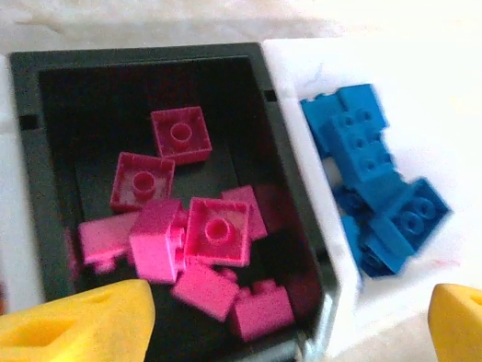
To put the white container at column 478, row 130 at the image centre by turning the camera, should the camera turn left or right?
(1) right (2) left
(1)
Which way, right or left, should you tell someone standing in front of the camera and facing it to turn so the black container at column 37, row 130 is straight ahead?
(1) right (2) left
(1)
To centre the white container at column 478, row 130, which direction would be productive to pan, right or left?
(1) left (2) right
(2)
